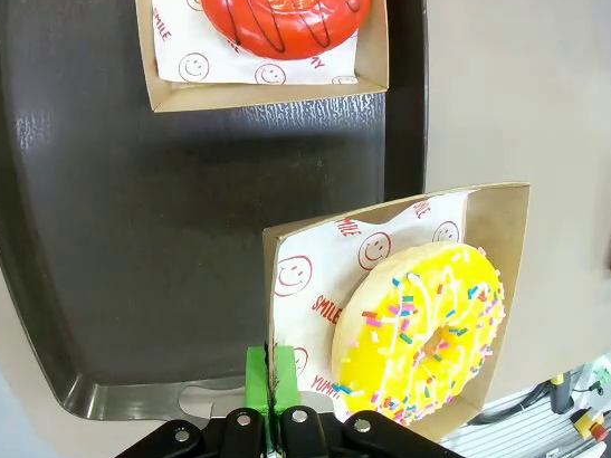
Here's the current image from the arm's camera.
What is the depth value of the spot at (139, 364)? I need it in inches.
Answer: 11.5
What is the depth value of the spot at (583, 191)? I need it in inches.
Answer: 13.2
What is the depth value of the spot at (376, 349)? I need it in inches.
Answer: 6.1
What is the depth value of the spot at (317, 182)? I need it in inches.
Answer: 10.6
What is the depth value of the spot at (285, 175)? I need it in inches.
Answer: 10.3
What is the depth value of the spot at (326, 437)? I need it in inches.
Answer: 3.7
